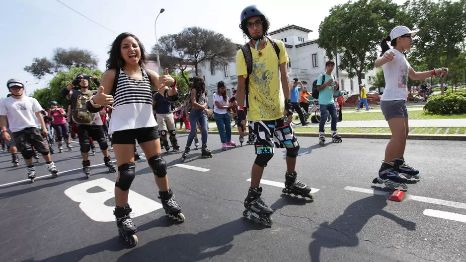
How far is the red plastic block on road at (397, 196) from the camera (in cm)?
296.5
